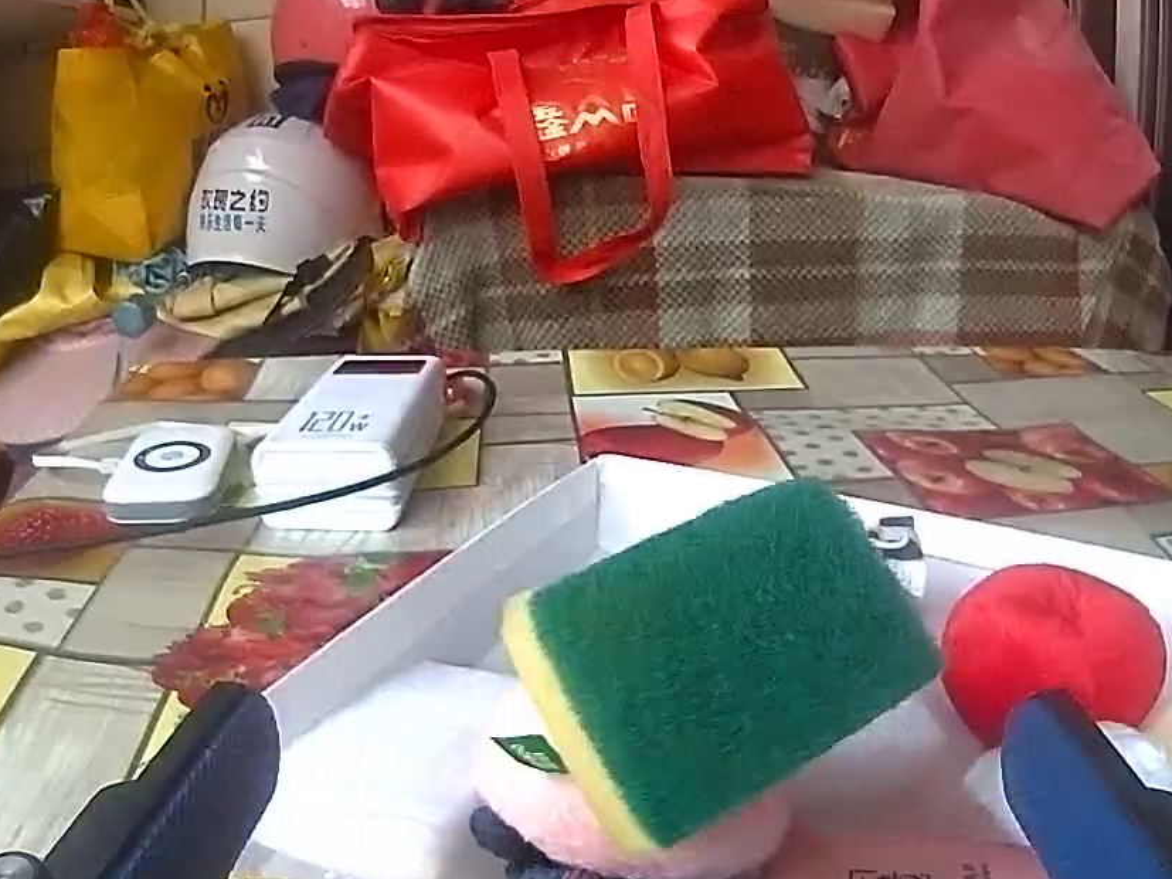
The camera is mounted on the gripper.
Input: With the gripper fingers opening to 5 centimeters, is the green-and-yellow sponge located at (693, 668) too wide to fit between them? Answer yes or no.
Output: no
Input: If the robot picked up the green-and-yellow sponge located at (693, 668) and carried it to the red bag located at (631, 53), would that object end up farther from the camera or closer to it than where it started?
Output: farther
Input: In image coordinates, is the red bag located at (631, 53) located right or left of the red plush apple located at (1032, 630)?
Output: left
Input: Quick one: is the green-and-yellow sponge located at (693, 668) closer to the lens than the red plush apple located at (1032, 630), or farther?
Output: closer
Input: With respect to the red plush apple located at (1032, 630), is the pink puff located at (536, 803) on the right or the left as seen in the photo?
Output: left
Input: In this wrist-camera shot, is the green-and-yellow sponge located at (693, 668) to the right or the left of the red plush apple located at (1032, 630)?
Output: left
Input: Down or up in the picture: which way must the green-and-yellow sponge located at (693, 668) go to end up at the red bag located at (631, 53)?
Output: up
